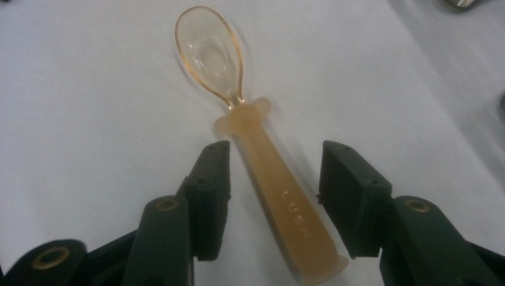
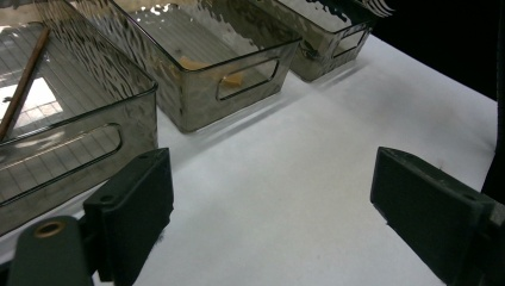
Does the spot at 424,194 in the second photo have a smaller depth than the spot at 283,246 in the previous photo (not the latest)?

Yes

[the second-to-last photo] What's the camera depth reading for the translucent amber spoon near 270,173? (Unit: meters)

0.113

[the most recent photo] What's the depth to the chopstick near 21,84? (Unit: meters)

0.248

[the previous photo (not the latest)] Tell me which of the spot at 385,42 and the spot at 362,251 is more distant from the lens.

spot at 385,42

